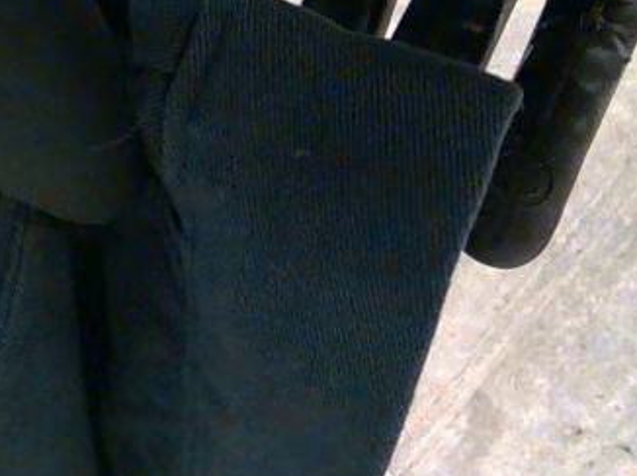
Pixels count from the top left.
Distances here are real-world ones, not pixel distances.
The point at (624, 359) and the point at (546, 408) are 7.9 centimetres apart.
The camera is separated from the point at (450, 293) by 74.5 centimetres.
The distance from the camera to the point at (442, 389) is 73.6 centimetres.
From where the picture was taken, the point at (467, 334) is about 73.0 centimetres away.
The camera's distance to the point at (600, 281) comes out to 67.7 centimetres.
